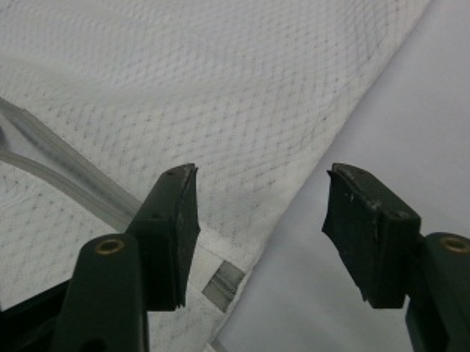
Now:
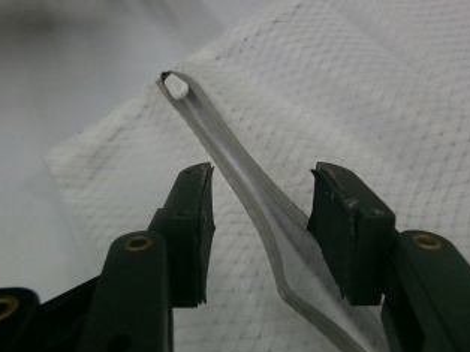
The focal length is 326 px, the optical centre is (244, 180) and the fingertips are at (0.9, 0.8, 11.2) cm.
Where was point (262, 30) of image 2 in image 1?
[3, 7]
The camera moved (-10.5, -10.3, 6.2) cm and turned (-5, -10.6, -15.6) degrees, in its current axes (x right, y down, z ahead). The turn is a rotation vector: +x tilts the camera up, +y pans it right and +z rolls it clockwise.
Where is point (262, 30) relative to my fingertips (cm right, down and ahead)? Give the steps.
Same point in image 1: (3, 7)
Lens distortion: small
With the camera's turn undone = (3, 7) rotated by (5, 10.6, 15.6) degrees = (129, -61)
Disparity in x = 129 - 262 = -133 px
Pixels from centre = 129 - 244 = -115 px
Depth = (focal length · move right - pixels from centre · move ahead) / disparity = (326 · (-10.5) - (-115) · 6.2) / (-133) = (-3423 - (-713)) / (-133) = -2710 / (-133) = 20.4 cm
Right of the camera = (x - centre x) · depth / focal length = (262 - 244) · 20.4 / 326 = 1.1 cm
Down from the camera = (y - centre y) · depth / focal length = (30 - 180) · 20.4 / 326 = -9.4 cm
From the fingertips = (right, down, depth) - fingertips = (1.1, -9.4, 20.4) - (0.9, 0.8, 11.2) = (0.2, -10.2, 9.2) cm
Between the fingers? no
